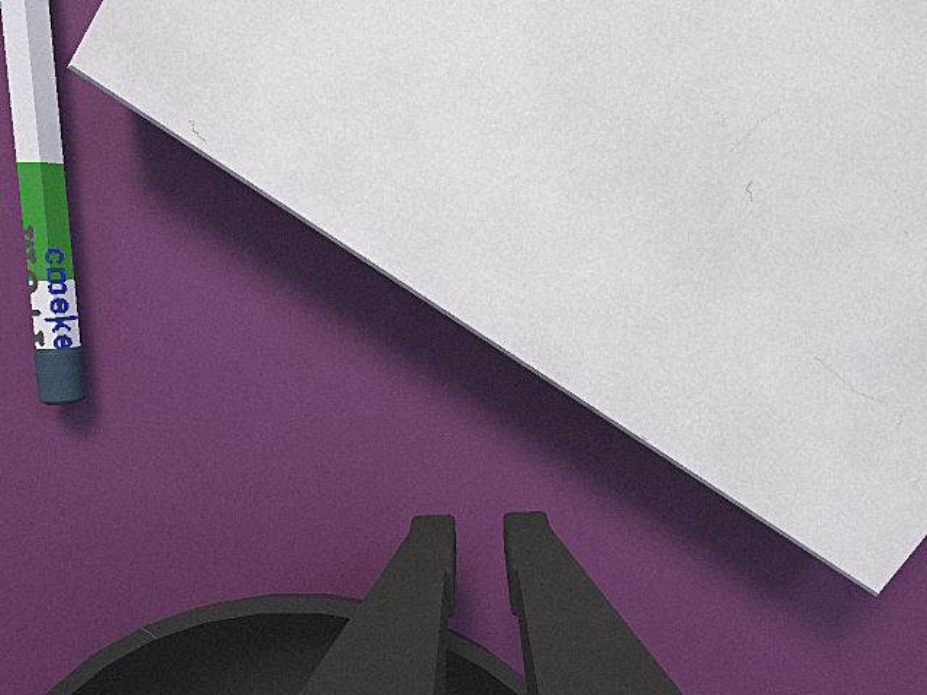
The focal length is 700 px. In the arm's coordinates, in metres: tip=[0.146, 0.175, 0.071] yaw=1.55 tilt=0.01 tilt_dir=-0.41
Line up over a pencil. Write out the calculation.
Pencil: pixel (44, 201)
Spot straight below the gripper: (478, 494)
Offset right in the picture ≈ -0.079 m
Offset up in the picture ≈ 0.064 m
Picture right, in the arm's axes = (cos(yaw), sin(yaw)) = (cos(1.55), sin(1.55)) = (0.021, 1.000)
Picture up, in the arm's axes = (-sin(yaw), cos(yaw)) = (-1.000, 0.021)
Move = offset right × picture right + offset up × picture up = -0.079 × (0.021, 1.000) + 0.064 × (-1.000, 0.021) = (-0.066, -0.078) m
Target = tip + move = (0.146, 0.175) + (-0.066, -0.078) = (0.080, 0.097) m
Length of the move = √((-0.066)² + (-0.078)²) = 0.102 m
Lined up before moving (within 0.02 m)? 0.102 ≥ 0.02, so no
